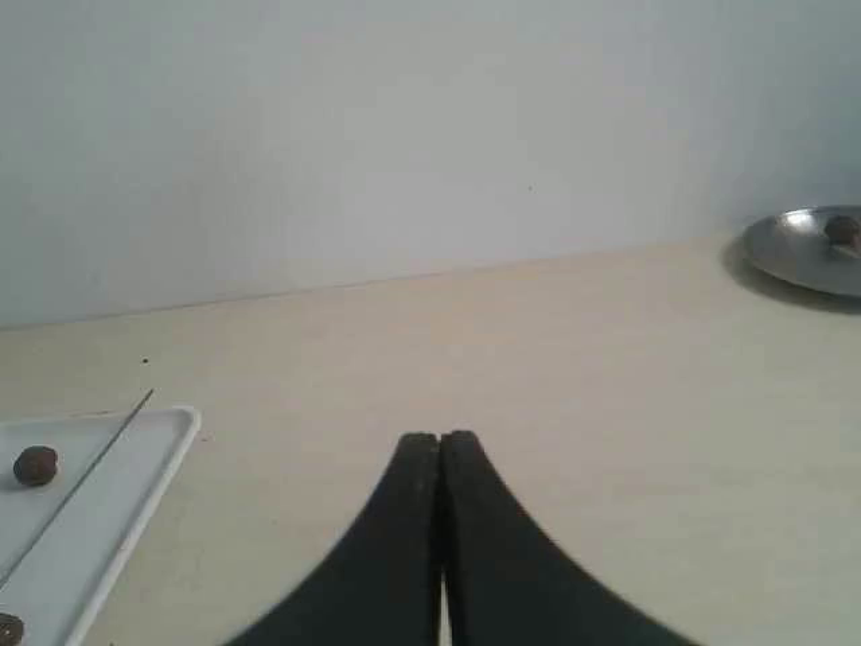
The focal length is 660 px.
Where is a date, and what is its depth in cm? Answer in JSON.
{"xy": [34, 464], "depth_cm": 44.9}
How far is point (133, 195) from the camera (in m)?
0.637
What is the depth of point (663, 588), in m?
0.324
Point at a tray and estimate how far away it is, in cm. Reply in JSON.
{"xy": [123, 506], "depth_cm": 42.6}
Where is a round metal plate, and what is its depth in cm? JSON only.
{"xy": [807, 249], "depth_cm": 60.7}
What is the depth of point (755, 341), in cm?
49.8
